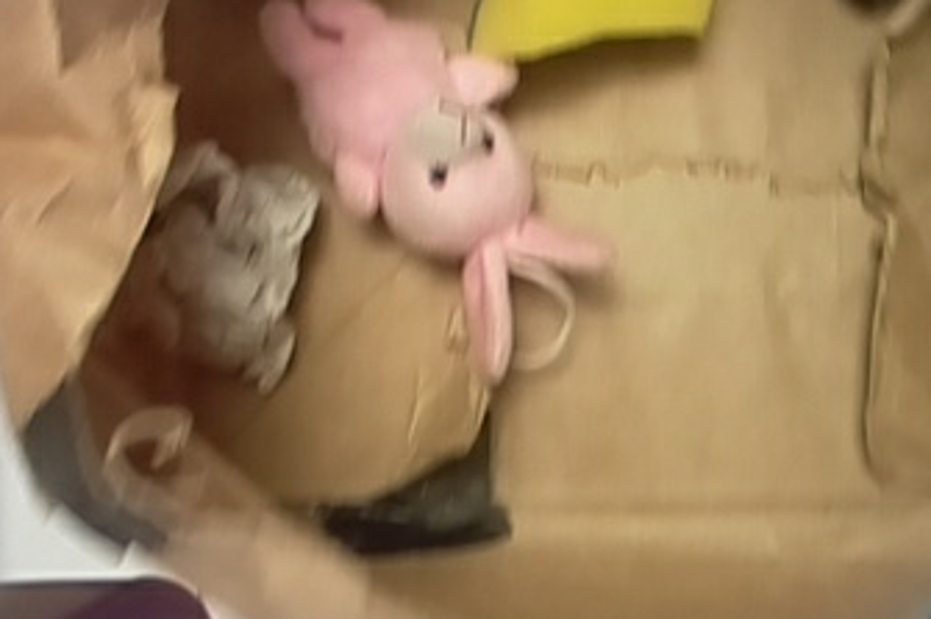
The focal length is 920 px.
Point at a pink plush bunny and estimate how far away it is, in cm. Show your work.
Location: (396, 115)
Endpoints: (351, 212), (508, 128)
Span in the image = √((508 − 351)² + (212 − 128)²) = 178 px
Actual span ≈ 4.5 cm
Depth = focal length × actual span / span in the image = 920 × 4.5 / 178 = 23.3 cm
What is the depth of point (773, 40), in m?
0.26
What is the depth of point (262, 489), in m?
0.25
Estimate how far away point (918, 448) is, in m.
0.25
